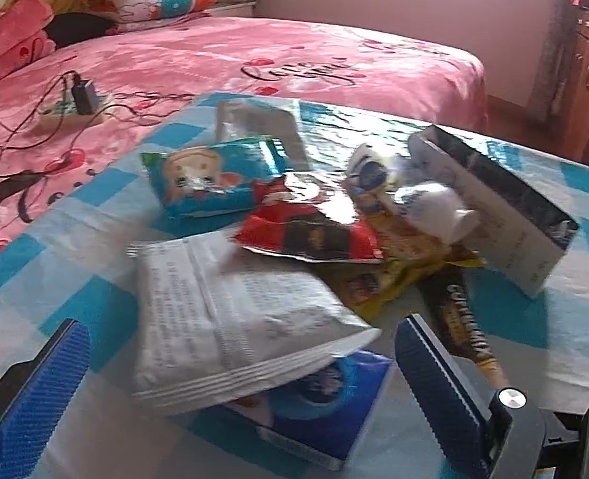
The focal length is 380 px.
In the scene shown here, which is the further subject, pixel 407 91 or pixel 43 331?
pixel 407 91

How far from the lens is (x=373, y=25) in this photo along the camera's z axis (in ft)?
7.499

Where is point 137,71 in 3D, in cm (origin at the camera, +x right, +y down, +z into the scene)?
(-43.8, -47.9, 93.4)

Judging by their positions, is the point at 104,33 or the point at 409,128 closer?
the point at 409,128

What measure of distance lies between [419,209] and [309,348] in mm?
108

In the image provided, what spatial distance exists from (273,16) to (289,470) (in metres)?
3.068

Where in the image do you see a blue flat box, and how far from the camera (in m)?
(323, 405), 0.137 m

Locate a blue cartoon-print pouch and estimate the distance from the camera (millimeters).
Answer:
[212, 178], 265 millimeters

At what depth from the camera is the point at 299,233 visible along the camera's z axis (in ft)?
0.633

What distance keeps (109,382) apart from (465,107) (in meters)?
1.169

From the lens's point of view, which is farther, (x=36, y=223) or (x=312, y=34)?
(x=312, y=34)

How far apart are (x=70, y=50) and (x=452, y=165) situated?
1.738 metres

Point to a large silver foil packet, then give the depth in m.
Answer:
(237, 325), 0.146 m

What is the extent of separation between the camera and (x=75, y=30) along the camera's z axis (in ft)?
4.686

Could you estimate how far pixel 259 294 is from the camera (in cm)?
16.2

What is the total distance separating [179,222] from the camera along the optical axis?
0.266 meters

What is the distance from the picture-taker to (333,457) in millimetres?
122

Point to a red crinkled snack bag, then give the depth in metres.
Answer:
(304, 227), 0.195 metres

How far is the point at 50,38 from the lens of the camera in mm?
1311

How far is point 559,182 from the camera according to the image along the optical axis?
0.325 m

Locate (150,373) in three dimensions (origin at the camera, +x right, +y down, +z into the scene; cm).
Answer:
(-5.2, 5.0, 12.6)

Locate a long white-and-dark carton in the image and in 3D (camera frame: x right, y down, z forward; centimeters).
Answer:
(495, 202), at (12.3, -2.0, 20.6)
